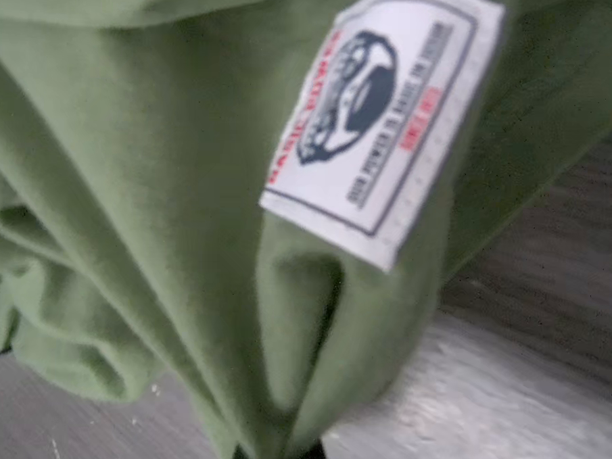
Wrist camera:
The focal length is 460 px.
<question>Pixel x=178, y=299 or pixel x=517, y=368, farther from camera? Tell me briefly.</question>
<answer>My answer is pixel x=517, y=368.</answer>
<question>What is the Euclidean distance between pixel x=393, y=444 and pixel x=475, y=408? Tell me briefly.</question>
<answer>Just about 0.028 meters.</answer>
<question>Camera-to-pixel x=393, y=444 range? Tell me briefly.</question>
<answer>0.145 meters, roughly.</answer>
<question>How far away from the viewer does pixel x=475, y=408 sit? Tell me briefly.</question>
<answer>Maybe 0.131 meters.</answer>
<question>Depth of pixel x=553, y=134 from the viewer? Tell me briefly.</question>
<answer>Close to 0.098 meters.</answer>
